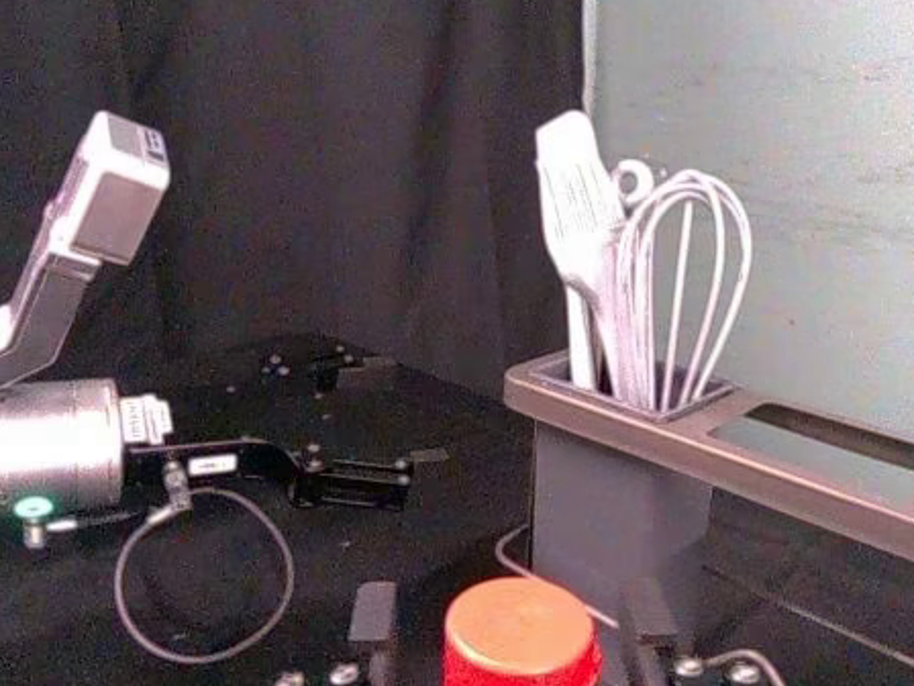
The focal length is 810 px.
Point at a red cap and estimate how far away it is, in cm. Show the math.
Pixel: (521, 680)
Edges: (445, 673), (598, 673)
Size in pixels = 598 - 445 = 153 px
Actual size: about 2.7 cm
Depth = focal length * actual size / size in pixels = 810 * 2.7 / 153 = 14.3 cm
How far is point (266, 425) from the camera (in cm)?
38.7
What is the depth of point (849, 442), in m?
0.272
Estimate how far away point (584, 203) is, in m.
0.294
